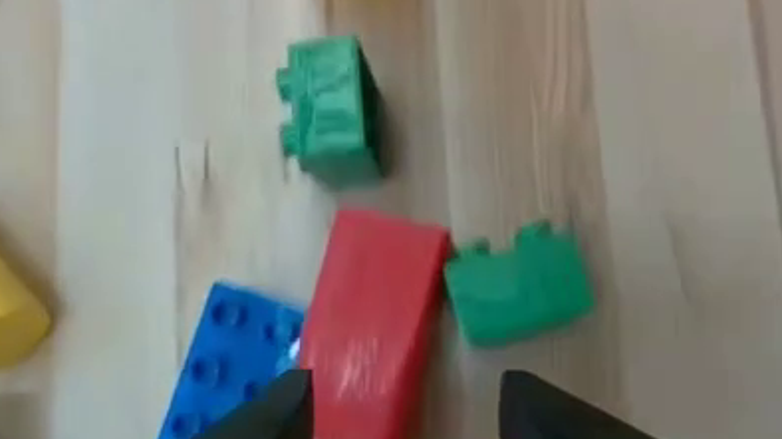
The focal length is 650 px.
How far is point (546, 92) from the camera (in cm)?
18.8
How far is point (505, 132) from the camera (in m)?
0.189
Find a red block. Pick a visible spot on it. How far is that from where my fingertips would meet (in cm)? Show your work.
Where the fingertips would meet: at (412, 400), depth ~ 11.0 cm
Red block: at (376, 300), depth ~ 16.1 cm
Forward = object depth - fingertip depth = 16.1 - 11.0 = 5.1 cm
Right of the fingertips ~ -0.4 cm
Down from the fingertips ~ -1.6 cm
Total distance = sqrt(forward**2 + right**2 + down**2) = sqrt(5.1**2 + (-0.4)**2 + (-1.6)**2) = 5.4 cm
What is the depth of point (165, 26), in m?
0.217
